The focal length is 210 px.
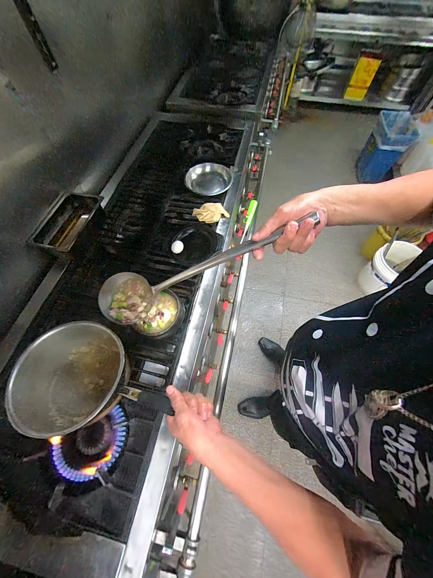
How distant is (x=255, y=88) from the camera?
4.633 ft

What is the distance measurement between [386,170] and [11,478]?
3029 mm

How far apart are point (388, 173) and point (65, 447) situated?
2944mm

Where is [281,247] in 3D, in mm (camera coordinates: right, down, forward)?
(114, -72, 369)

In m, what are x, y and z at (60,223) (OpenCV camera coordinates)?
(-0.631, -0.262, 0.850)

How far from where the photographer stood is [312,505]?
31.4 centimetres

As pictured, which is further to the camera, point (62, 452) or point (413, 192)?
point (62, 452)

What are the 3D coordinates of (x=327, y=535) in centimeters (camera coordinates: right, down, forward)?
(15.1, 33.5, 28.6)

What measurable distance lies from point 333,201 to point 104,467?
79.0 cm

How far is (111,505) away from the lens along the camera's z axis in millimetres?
492

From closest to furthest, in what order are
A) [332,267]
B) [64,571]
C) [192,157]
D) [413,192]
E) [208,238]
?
[413,192]
[64,571]
[208,238]
[192,157]
[332,267]

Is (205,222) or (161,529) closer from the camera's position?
(161,529)

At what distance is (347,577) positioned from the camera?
0.259 m

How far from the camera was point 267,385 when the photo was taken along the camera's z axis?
1289mm

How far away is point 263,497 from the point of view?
0.317 meters

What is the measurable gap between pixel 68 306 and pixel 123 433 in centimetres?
56.9

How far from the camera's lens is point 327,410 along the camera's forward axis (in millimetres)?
309

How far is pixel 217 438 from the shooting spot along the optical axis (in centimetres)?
36.7

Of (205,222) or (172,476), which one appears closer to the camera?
(172,476)

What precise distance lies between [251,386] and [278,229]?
1162 millimetres

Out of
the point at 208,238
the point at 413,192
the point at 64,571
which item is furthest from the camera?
the point at 208,238

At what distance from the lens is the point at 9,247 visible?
30.44 inches

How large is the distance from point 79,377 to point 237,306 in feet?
3.624
